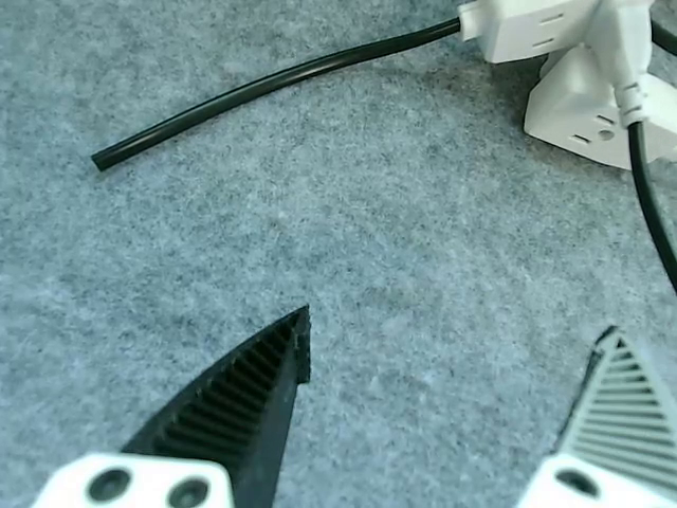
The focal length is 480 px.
Let me know the depth of pixel (268, 111). Answer: Approximately 160 millimetres
Let me know the depth of pixel (412, 235). Answer: Approximately 161 millimetres
Let me know the depth of pixel (516, 103). Answer: Approximately 181 millimetres
Let me know the depth of pixel (541, 112). Answer: Approximately 167 millimetres
Let me know the depth of pixel (485, 150). Answer: Approximately 174 millimetres
Let me know the depth of pixel (264, 252). Answer: Approximately 149 millimetres
